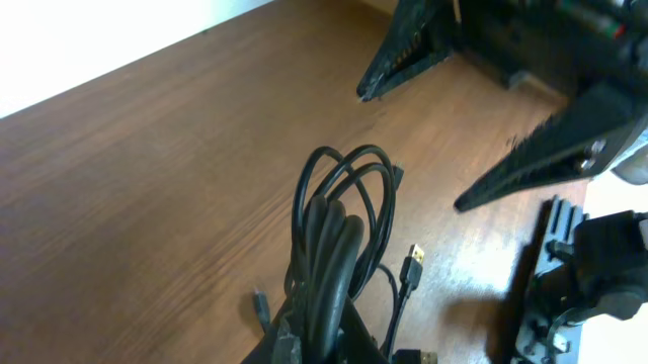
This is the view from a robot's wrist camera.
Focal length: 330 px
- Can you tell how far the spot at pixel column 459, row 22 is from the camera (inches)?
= 8.6
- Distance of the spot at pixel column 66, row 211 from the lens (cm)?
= 41.6
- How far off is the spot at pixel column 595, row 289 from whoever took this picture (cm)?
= 33.9
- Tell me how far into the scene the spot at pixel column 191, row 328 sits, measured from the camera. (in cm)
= 36.0
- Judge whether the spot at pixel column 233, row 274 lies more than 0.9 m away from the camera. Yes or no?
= No
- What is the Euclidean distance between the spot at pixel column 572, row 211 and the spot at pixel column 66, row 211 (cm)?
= 75.4
